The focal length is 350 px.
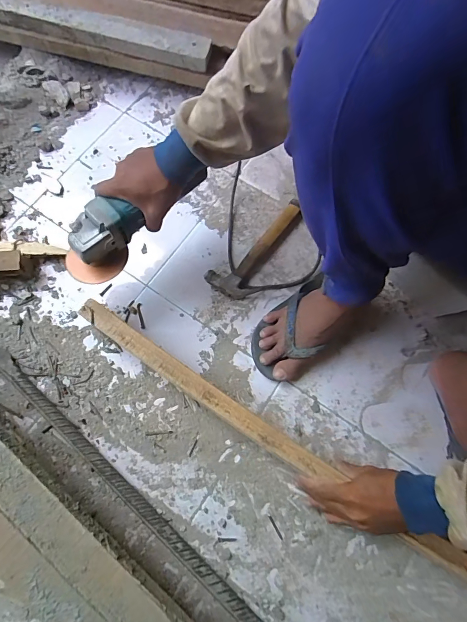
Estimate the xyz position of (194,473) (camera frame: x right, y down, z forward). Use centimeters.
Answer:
(-6.4, 26.1, 55.5)

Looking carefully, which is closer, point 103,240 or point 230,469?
point 103,240

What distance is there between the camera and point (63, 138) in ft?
2.398

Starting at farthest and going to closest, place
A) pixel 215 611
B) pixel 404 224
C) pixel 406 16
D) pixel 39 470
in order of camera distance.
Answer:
pixel 215 611
pixel 39 470
pixel 404 224
pixel 406 16

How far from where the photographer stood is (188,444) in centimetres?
56.7

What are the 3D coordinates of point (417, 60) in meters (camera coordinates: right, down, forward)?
(0.092, -0.126, 0.186)

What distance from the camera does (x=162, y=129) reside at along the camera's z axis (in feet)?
2.483

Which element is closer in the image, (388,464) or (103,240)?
(103,240)

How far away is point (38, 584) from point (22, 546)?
4.7 centimetres

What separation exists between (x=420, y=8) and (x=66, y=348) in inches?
24.05

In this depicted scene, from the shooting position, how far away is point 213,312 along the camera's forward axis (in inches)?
25.18

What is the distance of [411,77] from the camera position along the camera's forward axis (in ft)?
0.626

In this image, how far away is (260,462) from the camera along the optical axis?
0.566 meters

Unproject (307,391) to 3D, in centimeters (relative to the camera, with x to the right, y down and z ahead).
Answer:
(12.3, 13.7, 60.6)

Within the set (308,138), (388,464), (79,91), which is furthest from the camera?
(79,91)

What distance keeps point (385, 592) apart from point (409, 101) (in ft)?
2.067

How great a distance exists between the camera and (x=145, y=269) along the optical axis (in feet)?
2.155

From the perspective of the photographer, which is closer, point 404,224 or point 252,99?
point 404,224

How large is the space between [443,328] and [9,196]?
86.5 centimetres

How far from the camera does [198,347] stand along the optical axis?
0.618 m

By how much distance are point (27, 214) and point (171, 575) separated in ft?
2.248

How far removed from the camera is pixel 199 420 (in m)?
0.578

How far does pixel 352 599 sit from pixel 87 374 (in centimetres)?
52.9
